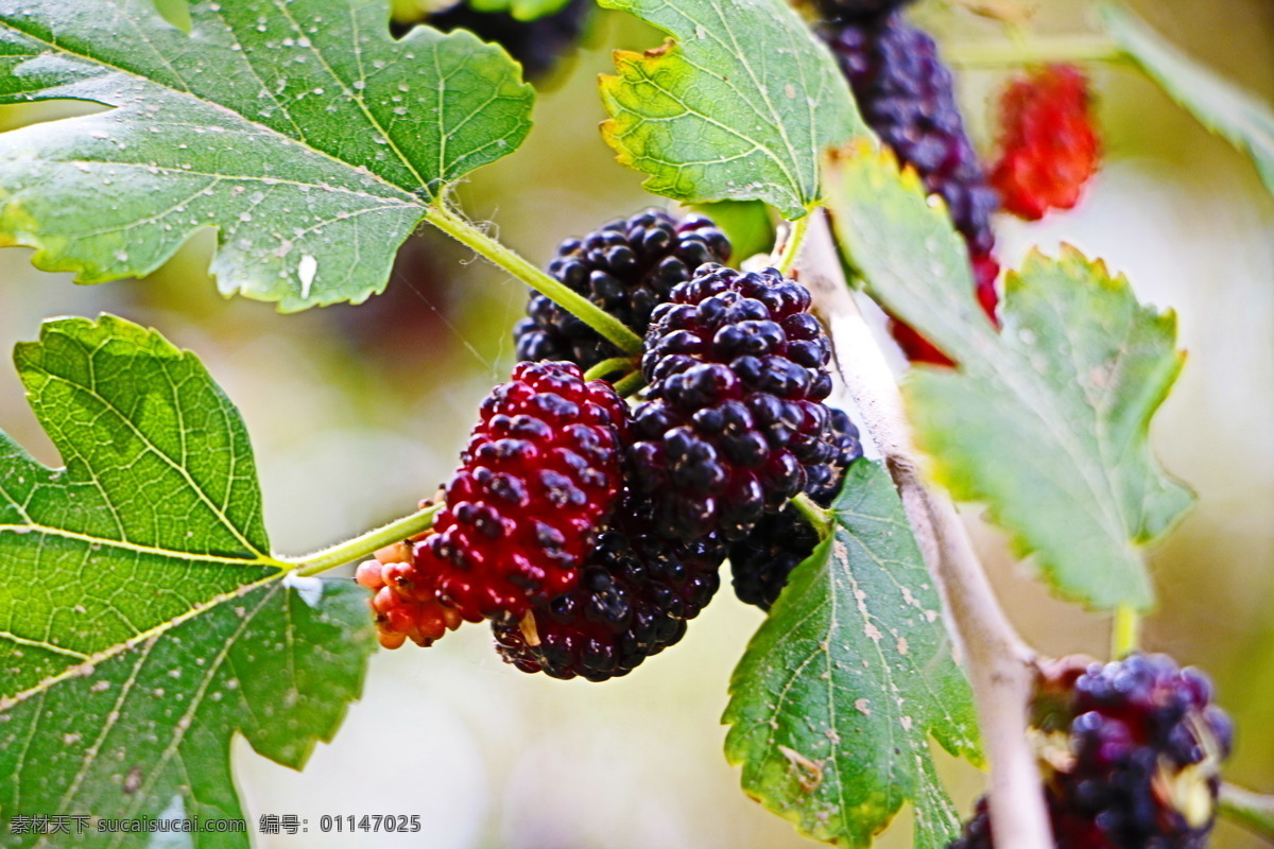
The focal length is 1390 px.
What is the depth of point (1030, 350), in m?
0.125
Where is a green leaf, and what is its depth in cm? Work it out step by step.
Location: (1027, 387)
Endpoints: (859, 154), (1149, 605)
Size in pixels = sqrt((1149 - 859)^2 + (605 - 154)^2) = 536 px
Real size: about 4.6 cm
Distance = focal length * real size / size in pixels = 1390 * 4.6 / 536 = 11.9 cm
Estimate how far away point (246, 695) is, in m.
0.133
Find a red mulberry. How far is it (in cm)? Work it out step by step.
Location: (528, 492)
Endpoints: (464, 618), (584, 381)
Size in pixels = sqrt((584 - 464)^2 + (618 - 381)^2) = 266 px
Real size: about 2.4 cm
Distance = focal length * real size / size in pixels = 1390 * 2.4 / 266 = 12.5 cm
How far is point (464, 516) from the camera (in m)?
0.122
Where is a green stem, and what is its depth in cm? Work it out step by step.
Location: (534, 279)
Endpoints: (429, 208), (638, 348)
Size in pixels = sqrt((638 - 429)^2 + (348 - 208)^2) = 252 px
Real size: about 2.6 cm
Distance = focal length * real size / size in pixels = 1390 * 2.6 / 252 = 14.3 cm
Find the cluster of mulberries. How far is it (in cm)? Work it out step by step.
Location: (618, 474)
Endpoints: (393, 646), (782, 276)
Size in pixels = sqrt((782 - 393)^2 + (646 - 276)^2) = 537 px
Real size: about 5.0 cm
Distance = focal length * real size / size in pixels = 1390 * 5.0 / 537 = 12.9 cm
